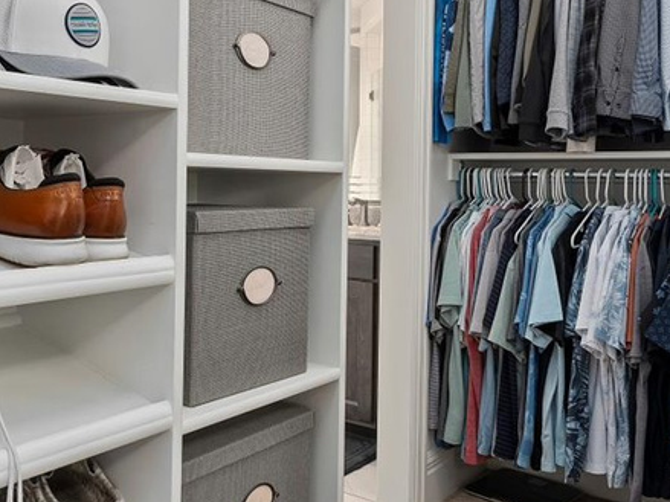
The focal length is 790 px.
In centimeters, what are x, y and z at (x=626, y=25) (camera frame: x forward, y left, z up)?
(203, -74, 58)

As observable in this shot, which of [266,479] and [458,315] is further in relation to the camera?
[458,315]

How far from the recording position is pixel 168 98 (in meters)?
1.11

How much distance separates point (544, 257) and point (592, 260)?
12cm

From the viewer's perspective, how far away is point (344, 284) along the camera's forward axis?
5.16ft

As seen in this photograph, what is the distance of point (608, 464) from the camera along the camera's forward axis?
2231 millimetres

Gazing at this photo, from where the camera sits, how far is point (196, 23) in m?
1.20

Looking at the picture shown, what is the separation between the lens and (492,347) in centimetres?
238

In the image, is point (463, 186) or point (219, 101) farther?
point (463, 186)

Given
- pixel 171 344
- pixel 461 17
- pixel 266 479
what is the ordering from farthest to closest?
pixel 461 17 → pixel 266 479 → pixel 171 344

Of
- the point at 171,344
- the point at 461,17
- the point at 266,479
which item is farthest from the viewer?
the point at 461,17

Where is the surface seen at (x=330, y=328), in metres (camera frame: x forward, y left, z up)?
(1.55, 0.01, -0.15)

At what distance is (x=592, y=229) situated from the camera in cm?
223

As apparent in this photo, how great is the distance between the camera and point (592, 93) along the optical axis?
207 centimetres

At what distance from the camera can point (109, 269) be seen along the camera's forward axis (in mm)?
1059

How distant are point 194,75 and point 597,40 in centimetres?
127

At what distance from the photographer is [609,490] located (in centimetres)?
263

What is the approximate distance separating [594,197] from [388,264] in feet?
2.16

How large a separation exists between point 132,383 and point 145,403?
0.05 m

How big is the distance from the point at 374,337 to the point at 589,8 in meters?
1.63

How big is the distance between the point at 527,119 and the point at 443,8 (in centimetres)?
48

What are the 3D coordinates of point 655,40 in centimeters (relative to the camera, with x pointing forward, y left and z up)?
(202, -80, 53)

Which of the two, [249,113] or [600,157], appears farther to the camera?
[600,157]
